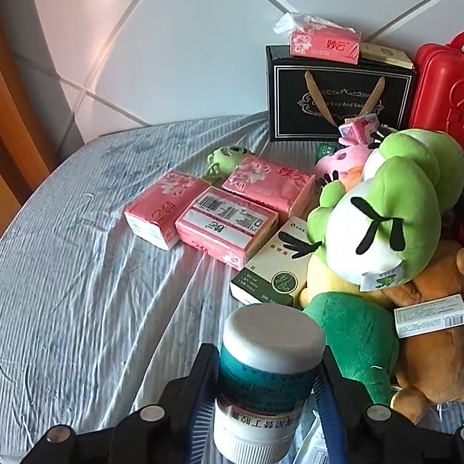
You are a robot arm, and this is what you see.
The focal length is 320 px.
width of the white pill bottle at [272, 348] = 3 centimeters
more distant of the black gift box at [344, 84] / the white pill bottle at [272, 348] = the black gift box
